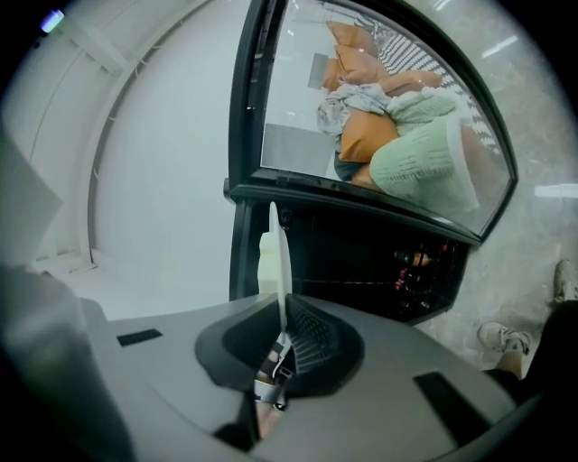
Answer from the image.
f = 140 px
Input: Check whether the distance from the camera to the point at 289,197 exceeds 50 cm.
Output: no
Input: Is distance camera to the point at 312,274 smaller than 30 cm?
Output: no
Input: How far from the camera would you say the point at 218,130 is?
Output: Approximately 66.0 cm.
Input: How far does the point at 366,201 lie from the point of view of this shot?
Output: Its depth is about 20.5 cm.
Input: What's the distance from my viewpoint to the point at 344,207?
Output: The depth is 20.4 cm.
